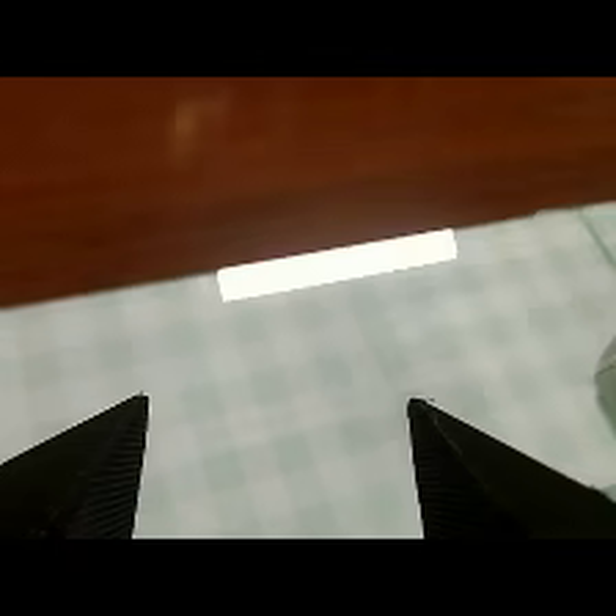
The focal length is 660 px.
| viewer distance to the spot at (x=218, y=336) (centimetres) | 73.3 |
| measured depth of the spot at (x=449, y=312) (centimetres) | 81.5 |
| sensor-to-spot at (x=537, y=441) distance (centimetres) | 75.3 |
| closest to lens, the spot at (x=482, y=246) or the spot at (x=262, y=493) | spot at (x=262, y=493) |
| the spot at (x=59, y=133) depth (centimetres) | 80.7 |
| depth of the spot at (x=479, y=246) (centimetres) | 87.5 |
